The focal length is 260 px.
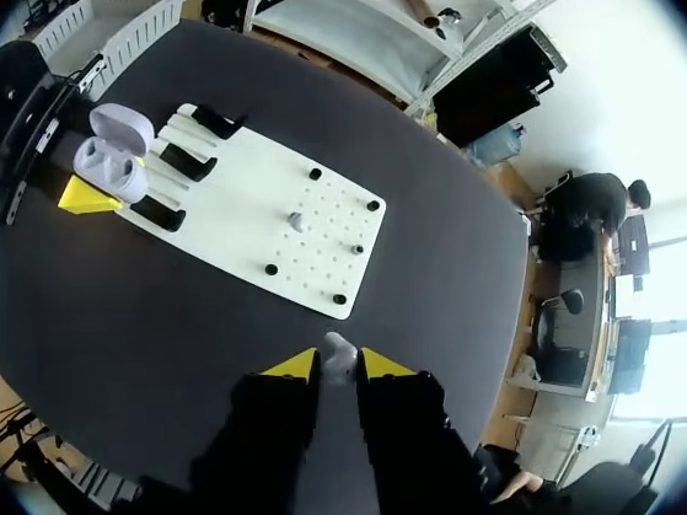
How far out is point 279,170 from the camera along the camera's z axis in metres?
0.278

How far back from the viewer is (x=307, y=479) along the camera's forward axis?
23.9 cm

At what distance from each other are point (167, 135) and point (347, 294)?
0.284 meters

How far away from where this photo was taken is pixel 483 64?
1.007m

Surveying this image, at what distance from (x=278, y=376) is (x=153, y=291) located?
211 millimetres

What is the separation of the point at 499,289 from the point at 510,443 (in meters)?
2.223

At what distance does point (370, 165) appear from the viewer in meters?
0.334

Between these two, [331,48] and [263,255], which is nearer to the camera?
[263,255]

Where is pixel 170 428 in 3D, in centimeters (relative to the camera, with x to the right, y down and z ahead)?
(-19.1, 18.7, 19.1)

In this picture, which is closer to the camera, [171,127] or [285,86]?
[171,127]

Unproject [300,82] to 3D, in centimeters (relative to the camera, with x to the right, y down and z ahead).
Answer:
(-6.3, -25.1, 31.0)

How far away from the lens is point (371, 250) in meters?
0.311

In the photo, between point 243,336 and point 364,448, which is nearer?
point 243,336

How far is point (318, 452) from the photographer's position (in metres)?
0.252

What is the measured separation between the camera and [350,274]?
296mm

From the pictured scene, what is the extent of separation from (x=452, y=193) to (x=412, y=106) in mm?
1191

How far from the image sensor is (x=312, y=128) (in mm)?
307

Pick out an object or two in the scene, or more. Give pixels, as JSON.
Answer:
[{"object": "small pale earbud", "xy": [337, 353]}]
